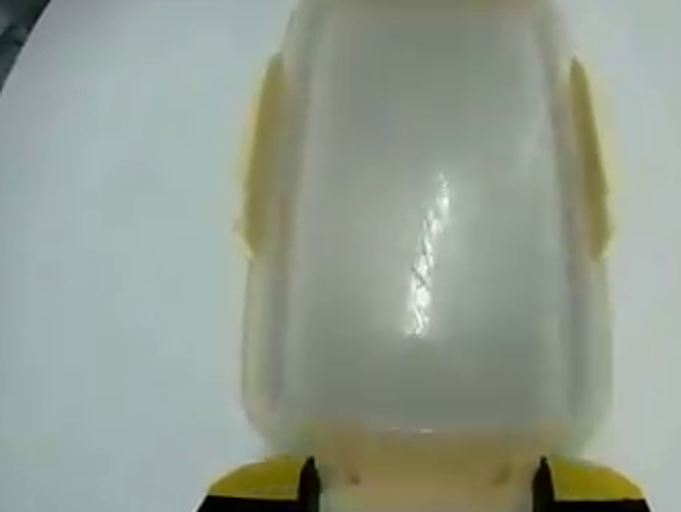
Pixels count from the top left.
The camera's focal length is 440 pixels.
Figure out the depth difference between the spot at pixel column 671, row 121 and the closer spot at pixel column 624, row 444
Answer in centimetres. 2.2 cm.
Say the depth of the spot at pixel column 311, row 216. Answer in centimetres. 14.1 cm.
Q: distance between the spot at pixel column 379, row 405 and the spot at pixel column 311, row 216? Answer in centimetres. 6.2 cm.
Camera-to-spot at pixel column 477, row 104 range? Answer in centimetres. 14.0 cm.
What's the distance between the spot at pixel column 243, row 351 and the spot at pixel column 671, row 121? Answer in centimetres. 18.0 cm.
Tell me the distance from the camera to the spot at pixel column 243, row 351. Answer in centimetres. 13.6 cm.
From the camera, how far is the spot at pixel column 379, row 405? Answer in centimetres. 12.3 cm.
